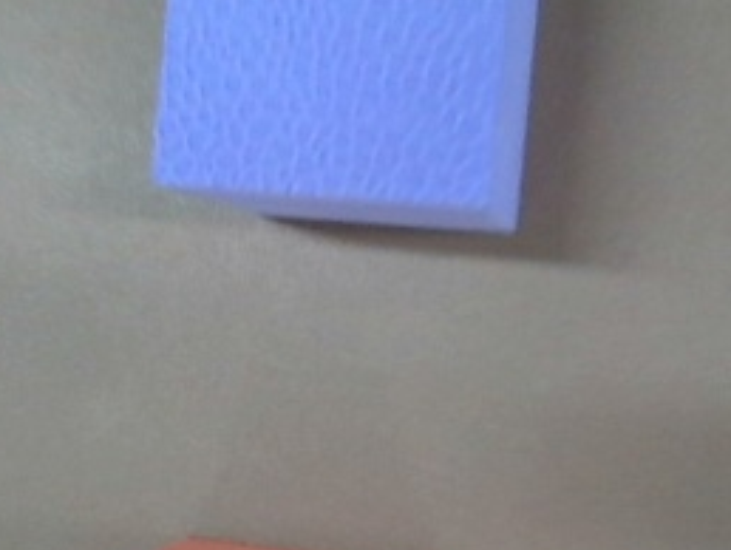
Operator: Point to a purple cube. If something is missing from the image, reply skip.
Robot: 347,29
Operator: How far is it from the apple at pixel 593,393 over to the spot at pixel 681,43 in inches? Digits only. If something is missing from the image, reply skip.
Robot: skip
